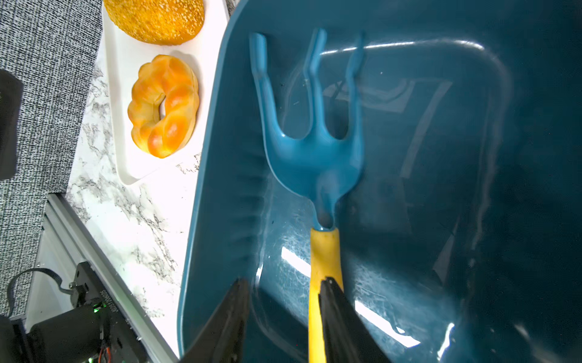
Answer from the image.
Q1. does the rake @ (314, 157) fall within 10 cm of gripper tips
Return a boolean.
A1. true

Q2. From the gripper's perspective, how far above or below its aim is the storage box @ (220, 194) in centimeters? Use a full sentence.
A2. The up/down move of the end effector in its own frame that lines it up with the storage box @ (220, 194) is 1.7 cm up.

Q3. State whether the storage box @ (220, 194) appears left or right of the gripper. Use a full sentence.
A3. Relative to my fingers, the storage box @ (220, 194) is on my left.

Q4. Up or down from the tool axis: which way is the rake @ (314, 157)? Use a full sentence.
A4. For pointing at the rake @ (314, 157), the required vertical shift in the end effector's frame is up.

